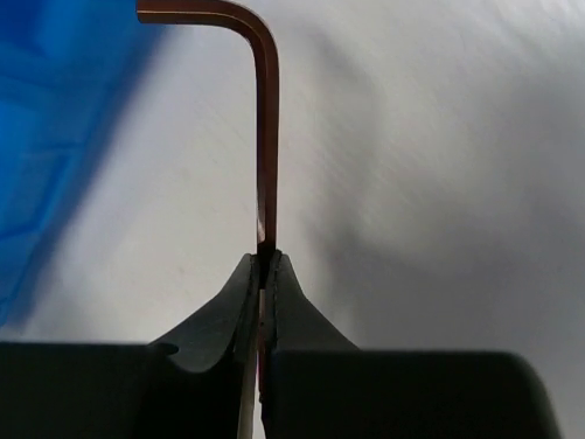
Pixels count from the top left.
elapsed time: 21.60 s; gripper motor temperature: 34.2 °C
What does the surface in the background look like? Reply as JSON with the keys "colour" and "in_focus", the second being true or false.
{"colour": "whitish grey", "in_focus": false}

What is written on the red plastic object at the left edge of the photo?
The plastic object at the left edge is blue, not red, and no writing can be seen on it.

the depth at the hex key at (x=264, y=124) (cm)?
11.8 cm

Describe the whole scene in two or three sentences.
A dark gripper at the bottom of the view holds a brownish, L-shaped metal rod that looks like a hex key. Below it is a blurry, pale surface with soft shadows. Part of a bright blue plastic object, probably a bin, shows at the left edge.

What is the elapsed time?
21.60 s

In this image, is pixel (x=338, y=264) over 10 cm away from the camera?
yes

